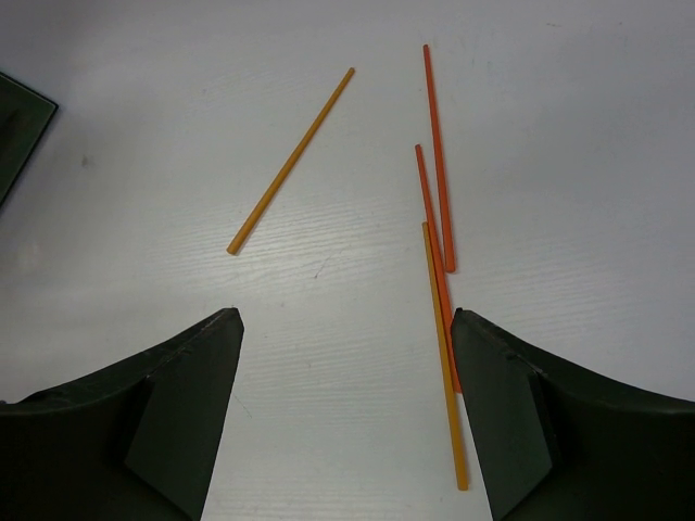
what's the forward distance to the yellow-orange chopstick near (252, 219) from the fingertips along the approach axis
Answer:
0.178 m from the fingertips.
Measure the sideways offset of the orange chopstick near (450, 255) from the jaws.
Answer:
Something like 0.076 m to the right.
What's the approach distance from the fingertips to the orange chopstick near (450, 255)?
Answer:
Close to 0.124 m.
gripper has to go right for the yellow-orange chopstick near (252, 219)?
Answer:
No
